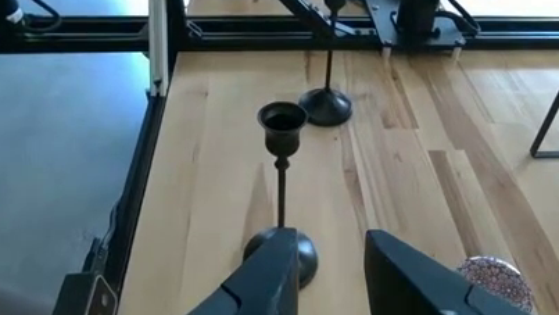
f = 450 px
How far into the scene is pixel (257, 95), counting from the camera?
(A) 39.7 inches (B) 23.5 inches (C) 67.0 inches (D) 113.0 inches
(B) 23.5 inches

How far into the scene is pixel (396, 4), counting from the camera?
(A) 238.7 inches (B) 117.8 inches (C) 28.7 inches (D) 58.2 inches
(C) 28.7 inches

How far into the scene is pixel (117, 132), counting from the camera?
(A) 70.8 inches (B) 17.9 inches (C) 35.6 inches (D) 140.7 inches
(A) 70.8 inches

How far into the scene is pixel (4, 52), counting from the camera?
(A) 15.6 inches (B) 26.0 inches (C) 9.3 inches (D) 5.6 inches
(B) 26.0 inches

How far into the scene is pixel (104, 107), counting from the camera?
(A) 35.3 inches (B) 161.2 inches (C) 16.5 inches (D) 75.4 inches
(D) 75.4 inches

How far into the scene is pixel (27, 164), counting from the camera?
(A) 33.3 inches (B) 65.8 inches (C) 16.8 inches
(B) 65.8 inches

